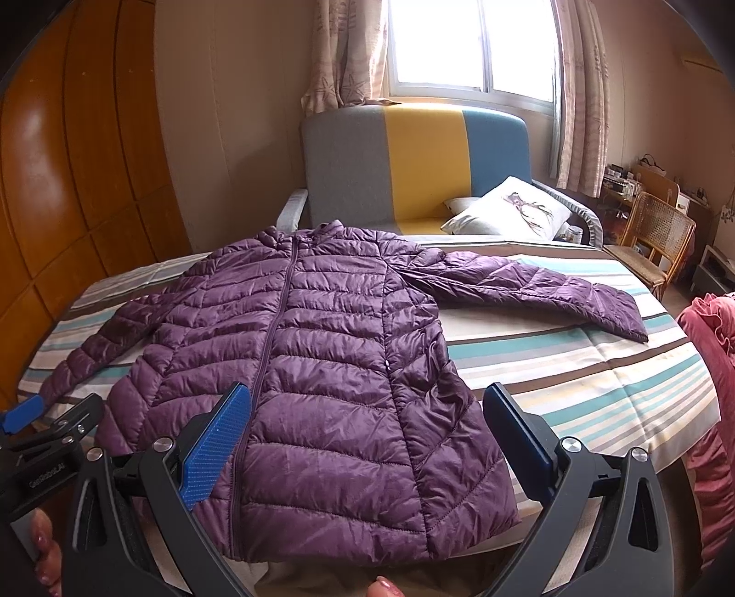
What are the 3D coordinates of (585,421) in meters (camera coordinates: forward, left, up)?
(0.231, -0.246, -0.129)

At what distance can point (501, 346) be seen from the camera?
1.118 ft

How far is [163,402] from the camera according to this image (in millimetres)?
221

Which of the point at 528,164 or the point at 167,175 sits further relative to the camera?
the point at 167,175

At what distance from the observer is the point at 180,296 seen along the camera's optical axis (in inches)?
15.47

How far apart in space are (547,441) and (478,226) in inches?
32.40

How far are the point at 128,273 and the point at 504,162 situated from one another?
1536 mm

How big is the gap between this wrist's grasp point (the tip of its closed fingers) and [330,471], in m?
0.096

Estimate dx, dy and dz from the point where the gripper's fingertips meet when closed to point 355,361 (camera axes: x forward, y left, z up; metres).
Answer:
(0.140, 0.013, -0.015)

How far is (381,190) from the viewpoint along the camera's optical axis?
1109mm

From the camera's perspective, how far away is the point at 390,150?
1.044 meters

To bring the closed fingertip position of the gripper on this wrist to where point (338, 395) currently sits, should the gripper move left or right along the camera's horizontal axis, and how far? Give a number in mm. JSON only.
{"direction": "left", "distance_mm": 27}

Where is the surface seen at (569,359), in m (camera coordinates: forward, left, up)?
(0.310, -0.275, -0.071)

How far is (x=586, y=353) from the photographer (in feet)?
1.026

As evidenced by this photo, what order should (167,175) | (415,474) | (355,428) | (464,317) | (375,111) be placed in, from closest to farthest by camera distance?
(415,474) < (355,428) < (464,317) < (375,111) < (167,175)

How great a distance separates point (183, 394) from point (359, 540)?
0.216m

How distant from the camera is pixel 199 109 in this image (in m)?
1.073

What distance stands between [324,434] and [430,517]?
10.1cm

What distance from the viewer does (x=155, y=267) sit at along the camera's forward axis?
591 millimetres

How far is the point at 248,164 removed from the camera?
1299mm

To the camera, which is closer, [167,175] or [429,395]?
[429,395]

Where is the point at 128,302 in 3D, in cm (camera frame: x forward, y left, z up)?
(40.7, 47.0, 0.9)

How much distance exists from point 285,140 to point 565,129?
1524mm

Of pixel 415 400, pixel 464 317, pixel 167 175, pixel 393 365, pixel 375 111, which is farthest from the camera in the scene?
pixel 167 175

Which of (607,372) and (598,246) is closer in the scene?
(607,372)

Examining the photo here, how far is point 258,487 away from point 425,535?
0.396 feet

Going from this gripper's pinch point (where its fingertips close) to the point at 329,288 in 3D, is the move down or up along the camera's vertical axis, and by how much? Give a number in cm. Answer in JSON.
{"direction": "up", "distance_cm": 6.4}
